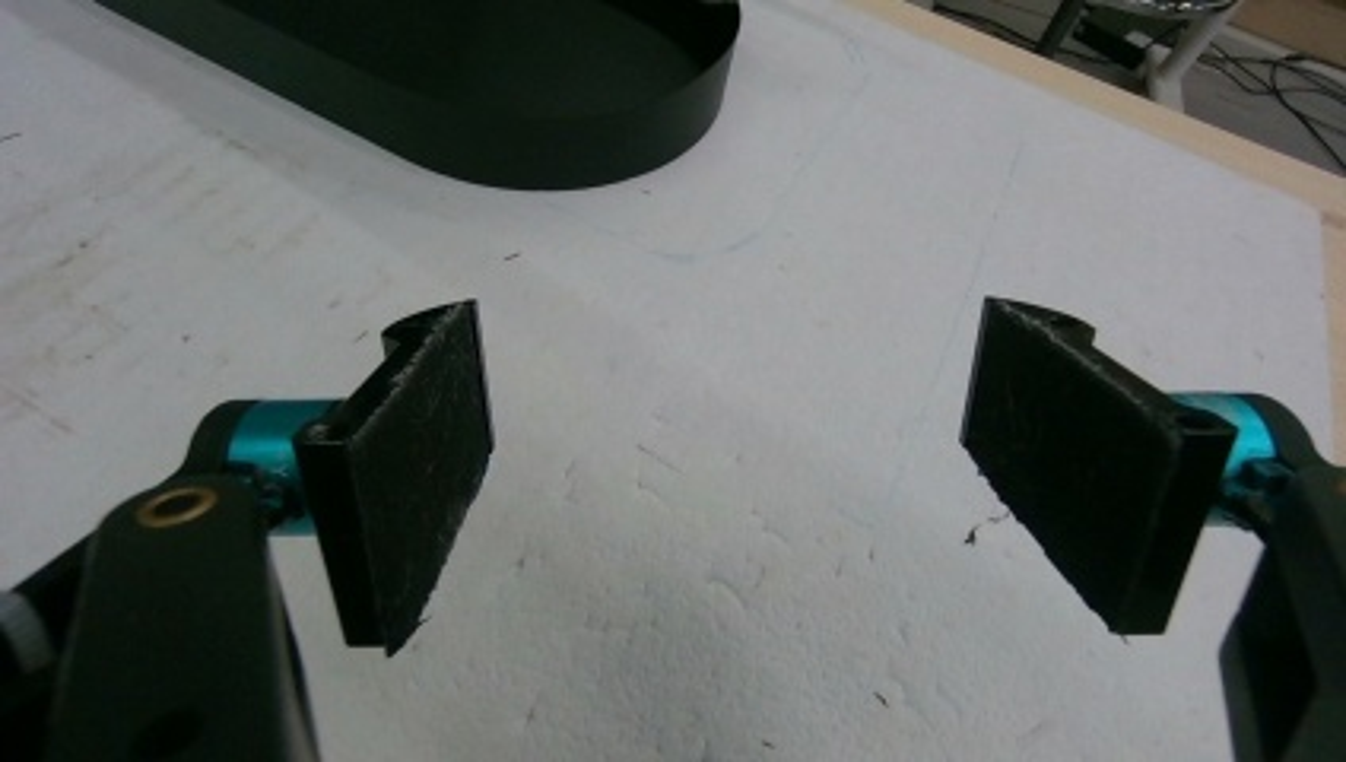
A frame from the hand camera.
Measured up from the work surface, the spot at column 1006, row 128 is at 0.00 m.
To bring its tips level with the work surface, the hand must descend 0.07 m.
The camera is 0.16 m above the work surface.
